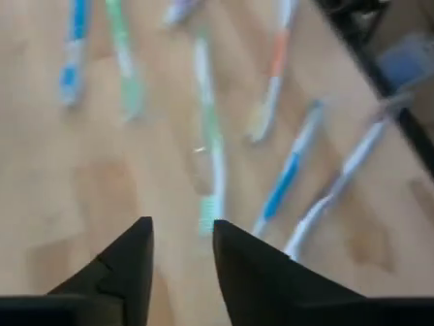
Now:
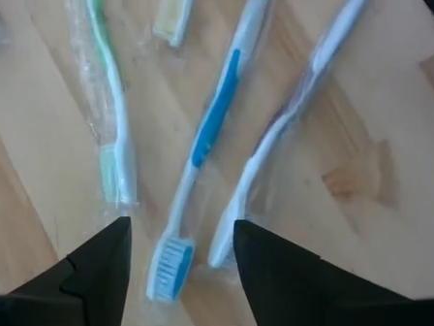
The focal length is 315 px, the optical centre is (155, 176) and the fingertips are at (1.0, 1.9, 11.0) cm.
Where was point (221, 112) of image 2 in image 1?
[283, 188]
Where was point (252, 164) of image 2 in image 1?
[302, 225]
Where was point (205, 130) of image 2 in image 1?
[273, 198]
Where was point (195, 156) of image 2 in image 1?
[265, 214]
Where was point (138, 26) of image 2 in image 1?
[235, 128]
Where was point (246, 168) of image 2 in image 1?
[298, 227]
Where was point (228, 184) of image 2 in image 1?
[284, 236]
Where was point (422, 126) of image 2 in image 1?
[412, 223]
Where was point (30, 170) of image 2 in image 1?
[149, 202]
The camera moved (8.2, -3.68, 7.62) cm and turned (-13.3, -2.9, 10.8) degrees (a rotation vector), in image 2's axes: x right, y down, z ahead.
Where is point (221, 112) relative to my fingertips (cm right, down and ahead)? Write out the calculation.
In image 1: (283, 188)
Lens distortion: small
Without the rotation = (283, 188) rotated by (13.3, 2.9, -10.8) degrees = (299, 87)
Shift in x = 299 - 221 = 78 px
Pixels from centre = 299 - 155 = 144 px
Depth = (focal length * move right - pixels from centre * move ahead) / shift = (315 * 8.2 - 144 * 7.62) / 78 = (2583 - 1097.28) / 78 = 1485.72 / 78 = 19.0 cm
Right of the camera = (x - centre x) * depth / focal length = (221 - 155) * 19.0 / 315 = 4.0 cm
Down from the camera = (y - centre y) * depth / focal length = (112 - 176) * 19.0 / 315 = -3.9 cm
Offset = (right, down, depth) - fingertips = (4.0, -3.9, 19.0) - (1.0, 1.9, 11.0) = (3.0, -5.8, 8.0) cm
If I closed now, would that point be between the fingertips? no
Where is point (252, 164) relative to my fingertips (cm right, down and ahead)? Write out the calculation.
In image 1: (302, 225)
Lens distortion: small
Without the rotation = (302, 225) rotated by (13.3, 2.9, -10.8) degrees = (322, 121)
Shift in x = 322 - 252 = 70 px
Pixels from centre = 322 - 155 = 167 px
Depth = (focal length * move right - pixels from centre * move ahead) / shift = (315 * 8.2 - 167 * 7.62) / 70 = (2583 - 1272.54) / 70 = 1310.46 / 70 = 18.7 cm
Right of the camera = (x - centre x) * depth / focal length = (252 - 155) * 18.7 / 315 = 5.8 cm
Down from the camera = (y - centre y) * depth / focal length = (164 - 176) * 18.7 / 315 = -0.7 cm
Offset = (right, down, depth) - fingertips = (5.8, -0.7, 18.7) - (1.0, 1.9, 11.0) = (4.8, -2.6, 7.7) cm
If I closed now, would that point be between the fingertips? no
